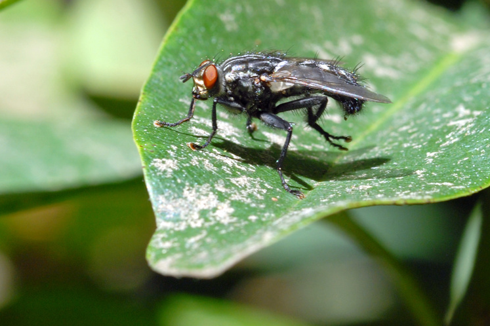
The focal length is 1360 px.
Q1. i need the depth for the fly at <276, 95>
(a) 0.08 m
(b) 0.14 m
A1. (a) 0.08 m

Q2. i need the depth for the leaf with white spots at <388, 140>
(a) 0.13 m
(b) 0.07 m
A2. (b) 0.07 m

Q3. i need the depth for the plant stem at <400, 283>
(a) 0.32 m
(b) 0.16 m
(c) 0.08 m
(d) 0.04 m
A3. (c) 0.08 m

